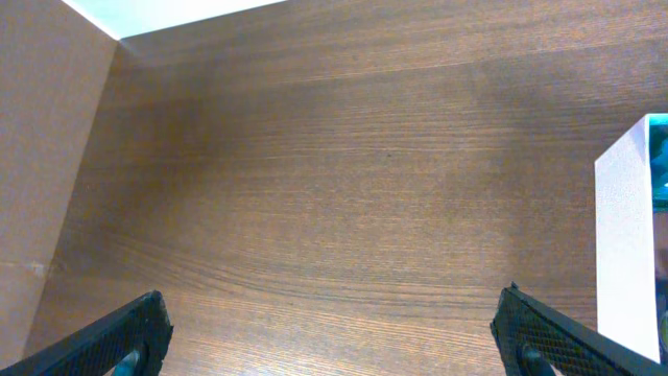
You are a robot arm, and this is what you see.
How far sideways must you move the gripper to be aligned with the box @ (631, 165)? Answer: 20.7 cm right, more or less.
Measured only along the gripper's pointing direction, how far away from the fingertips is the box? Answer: Looks like 14.6 cm.
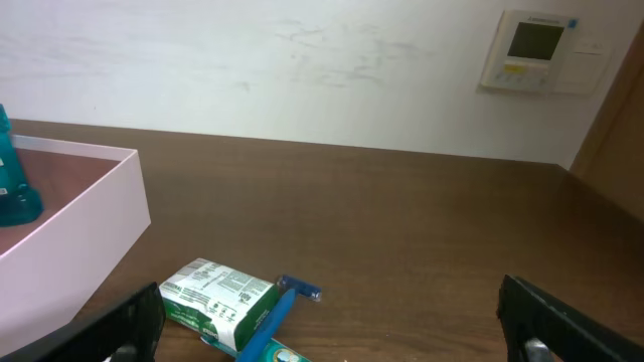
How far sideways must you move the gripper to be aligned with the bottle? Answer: 31.0 cm left, more or less.
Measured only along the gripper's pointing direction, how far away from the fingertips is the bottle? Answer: Looks like 22.0 cm.
